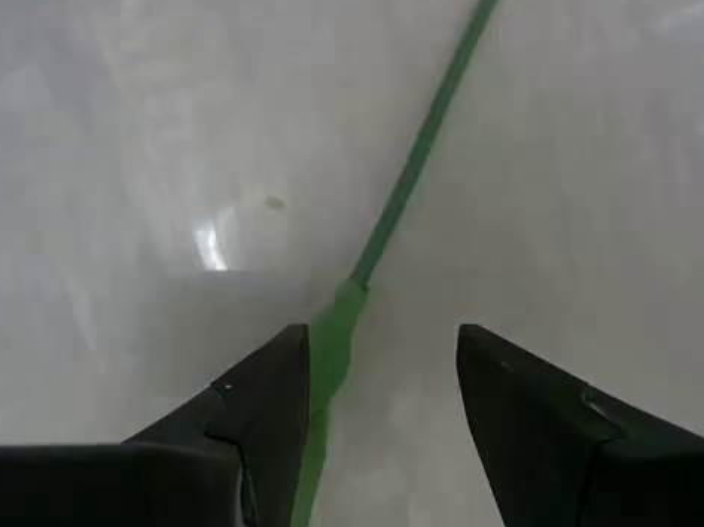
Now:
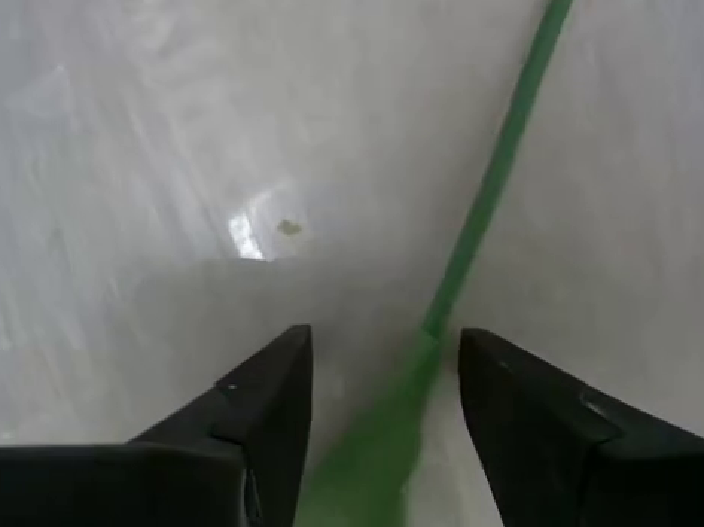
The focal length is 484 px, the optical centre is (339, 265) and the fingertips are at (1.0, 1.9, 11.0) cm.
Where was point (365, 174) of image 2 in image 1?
[328, 179]
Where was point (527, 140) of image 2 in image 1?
[452, 132]
